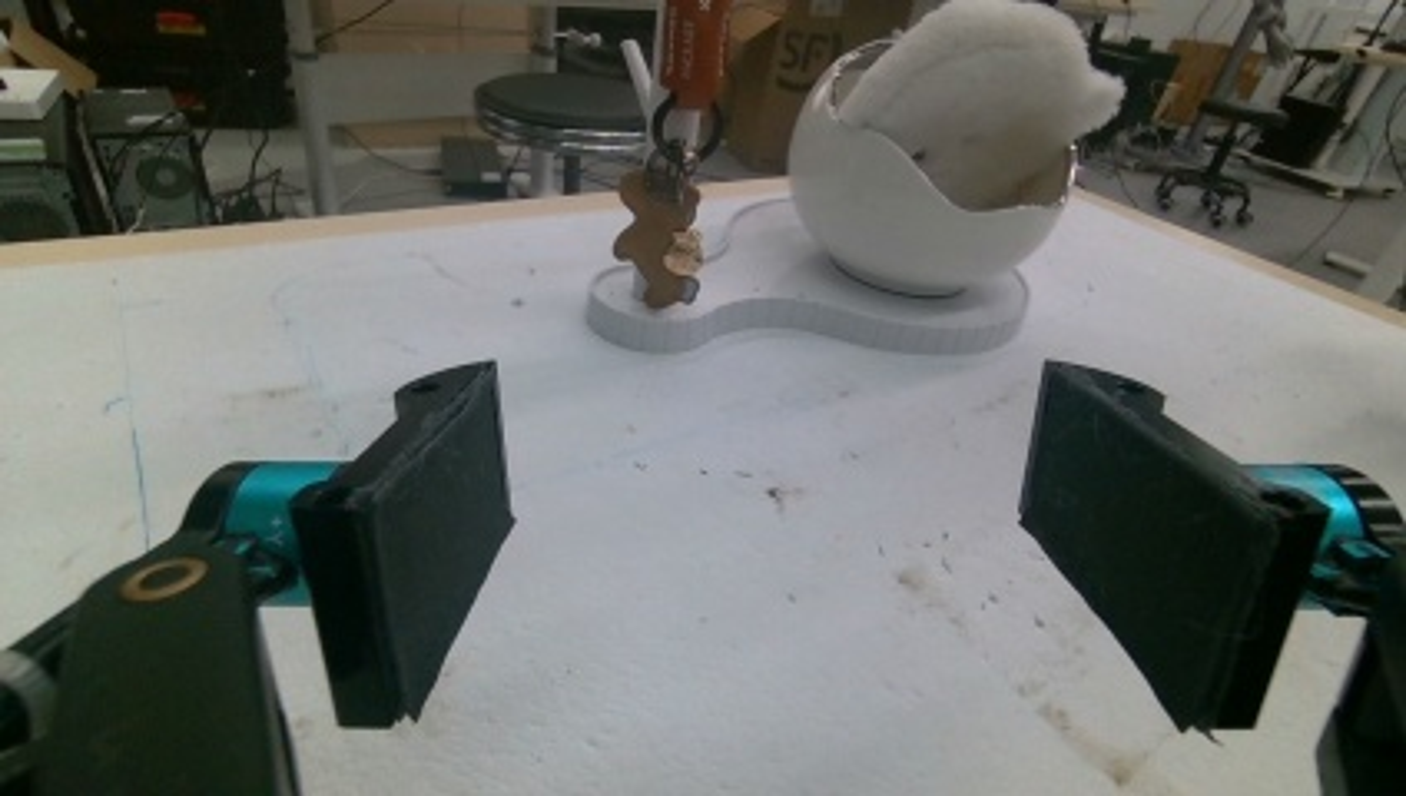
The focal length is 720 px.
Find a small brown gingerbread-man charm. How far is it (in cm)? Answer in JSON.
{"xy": [661, 243], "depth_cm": 30.1}
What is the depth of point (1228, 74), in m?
3.799
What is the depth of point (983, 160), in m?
0.335
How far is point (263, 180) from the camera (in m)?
1.891
